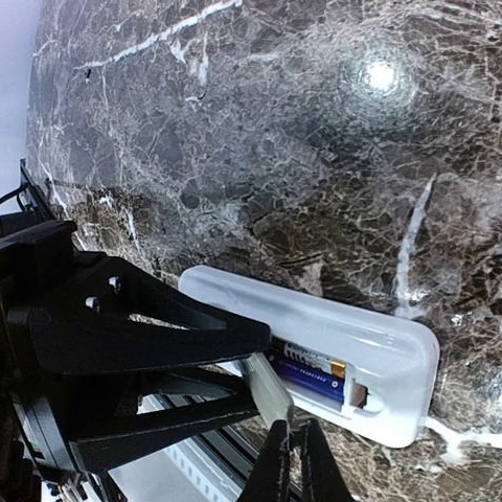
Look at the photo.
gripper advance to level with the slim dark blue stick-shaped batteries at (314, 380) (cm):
3
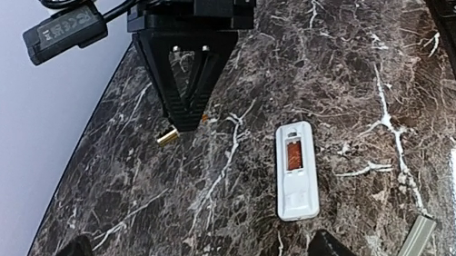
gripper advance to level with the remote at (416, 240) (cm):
9
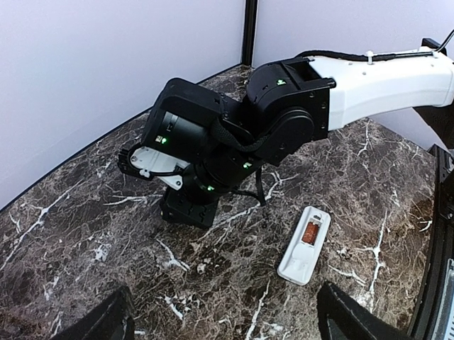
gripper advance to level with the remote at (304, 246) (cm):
19
